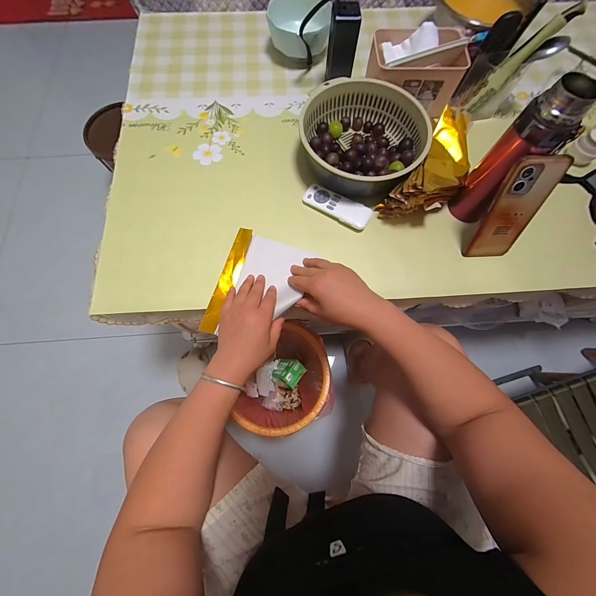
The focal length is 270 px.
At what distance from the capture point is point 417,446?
1.335ft

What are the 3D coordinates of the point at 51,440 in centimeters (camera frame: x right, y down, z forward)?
(-85.3, 49.4, 93.6)

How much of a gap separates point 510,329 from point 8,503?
5.699ft

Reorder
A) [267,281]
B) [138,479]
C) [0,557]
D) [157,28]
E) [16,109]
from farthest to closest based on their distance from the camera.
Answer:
[16,109] → [0,557] → [157,28] → [267,281] → [138,479]

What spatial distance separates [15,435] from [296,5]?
57.18 inches

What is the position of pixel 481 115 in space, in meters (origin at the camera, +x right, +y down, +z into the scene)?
(0.394, -0.390, 0.578)

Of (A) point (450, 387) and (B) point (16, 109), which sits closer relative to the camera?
(A) point (450, 387)

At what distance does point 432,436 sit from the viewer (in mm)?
397

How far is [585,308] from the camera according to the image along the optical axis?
33.29 inches

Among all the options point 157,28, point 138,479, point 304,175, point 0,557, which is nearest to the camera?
point 138,479

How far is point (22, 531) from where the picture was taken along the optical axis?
844mm

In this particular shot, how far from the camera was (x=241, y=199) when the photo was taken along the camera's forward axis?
53.7 centimetres

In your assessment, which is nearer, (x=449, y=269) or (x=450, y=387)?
(x=450, y=387)

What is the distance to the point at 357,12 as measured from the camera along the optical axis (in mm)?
480

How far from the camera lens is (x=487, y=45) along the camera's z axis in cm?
47.3

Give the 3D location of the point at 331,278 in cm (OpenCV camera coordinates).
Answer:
(4.6, -2.7, 37.4)

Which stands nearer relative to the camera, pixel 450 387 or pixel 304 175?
pixel 450 387

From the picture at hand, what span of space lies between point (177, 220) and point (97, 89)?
1819 millimetres

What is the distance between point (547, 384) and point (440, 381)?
815 mm

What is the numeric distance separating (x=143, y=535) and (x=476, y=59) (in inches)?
34.34

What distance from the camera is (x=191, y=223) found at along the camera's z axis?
0.53 m

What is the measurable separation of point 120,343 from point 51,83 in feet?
5.52

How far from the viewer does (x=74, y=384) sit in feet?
3.31
